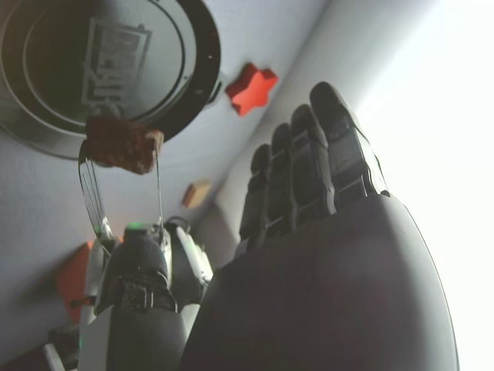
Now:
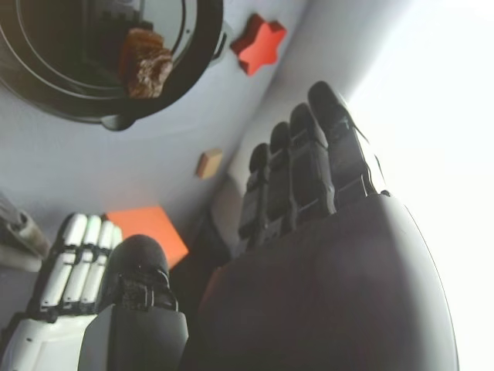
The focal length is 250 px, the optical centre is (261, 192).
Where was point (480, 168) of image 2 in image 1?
[454, 211]
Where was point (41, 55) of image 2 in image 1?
[40, 98]
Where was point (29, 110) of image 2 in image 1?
[21, 147]
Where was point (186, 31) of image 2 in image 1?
[184, 77]
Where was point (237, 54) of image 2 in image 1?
[231, 98]
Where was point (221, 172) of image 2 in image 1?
[207, 201]
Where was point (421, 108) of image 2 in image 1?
[400, 154]
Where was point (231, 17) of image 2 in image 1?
[228, 66]
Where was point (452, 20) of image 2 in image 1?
[427, 79]
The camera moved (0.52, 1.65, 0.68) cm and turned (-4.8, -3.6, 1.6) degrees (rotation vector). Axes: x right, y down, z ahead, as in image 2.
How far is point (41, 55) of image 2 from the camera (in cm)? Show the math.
Match in image 1: (40, 98)
Lens distortion: too large to triangulate
Depth ≈ 15.0 cm
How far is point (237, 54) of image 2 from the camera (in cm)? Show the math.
Match in image 1: (231, 98)
Lens distortion: small
Corrected for the turn = (231, 98) rotated by (4.8, 3.6, -1.6) degrees = (243, 75)
Parallax in y = 75 − 54 = 21 px
Pixels from centre = 75 − 192 = -117 px
Depth = (focal length × move down − pixels from centre × move ahead) / parallax = (250 × 1.65 − (-117) × 0.68) / 21 = (412.5 − (-79.56)) / 21 = 492.06 / 21 = 23.4 cm
